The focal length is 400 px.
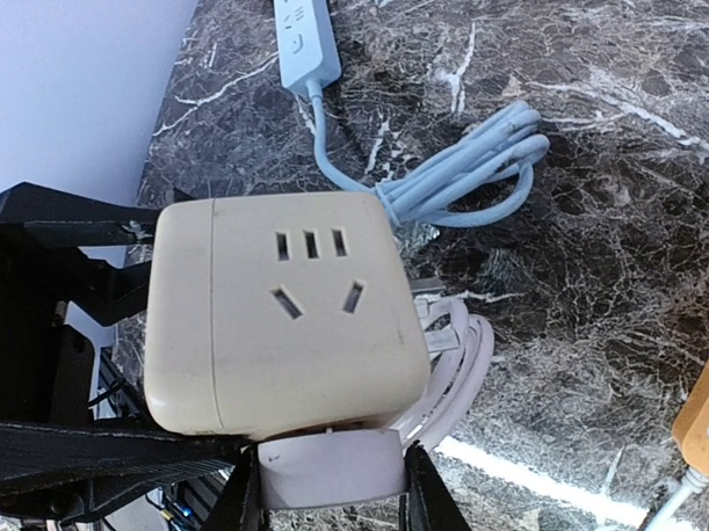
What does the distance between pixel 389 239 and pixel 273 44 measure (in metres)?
0.351

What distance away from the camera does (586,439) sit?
162mm

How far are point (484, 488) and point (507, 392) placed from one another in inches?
5.67

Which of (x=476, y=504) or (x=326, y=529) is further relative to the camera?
(x=326, y=529)

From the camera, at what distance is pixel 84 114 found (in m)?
0.460

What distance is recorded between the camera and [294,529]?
0.878 ft

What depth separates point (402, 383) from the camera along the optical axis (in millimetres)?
75

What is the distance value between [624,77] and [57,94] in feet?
2.105

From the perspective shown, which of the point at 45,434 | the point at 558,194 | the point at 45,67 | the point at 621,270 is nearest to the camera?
the point at 45,434

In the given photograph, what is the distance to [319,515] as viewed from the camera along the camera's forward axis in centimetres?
25.4

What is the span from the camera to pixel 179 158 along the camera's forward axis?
0.444 metres

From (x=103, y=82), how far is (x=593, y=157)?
0.620m

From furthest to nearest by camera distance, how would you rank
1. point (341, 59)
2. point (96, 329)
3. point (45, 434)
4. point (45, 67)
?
point (96, 329), point (45, 67), point (341, 59), point (45, 434)

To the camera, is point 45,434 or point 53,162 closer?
point 45,434

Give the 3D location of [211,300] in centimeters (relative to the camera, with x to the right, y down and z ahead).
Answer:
(-2.9, 0.7, 7.6)

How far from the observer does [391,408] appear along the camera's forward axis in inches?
3.04

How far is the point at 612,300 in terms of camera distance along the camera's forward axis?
16.5cm

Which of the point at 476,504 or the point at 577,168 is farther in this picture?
the point at 577,168

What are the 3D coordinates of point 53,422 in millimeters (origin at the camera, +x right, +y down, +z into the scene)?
(-102, 54, 101)

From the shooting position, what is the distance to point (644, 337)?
0.502 feet

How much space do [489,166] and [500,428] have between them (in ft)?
0.440

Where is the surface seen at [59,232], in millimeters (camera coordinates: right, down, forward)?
(-89, -10, 97)

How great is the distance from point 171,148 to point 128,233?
42.6 cm
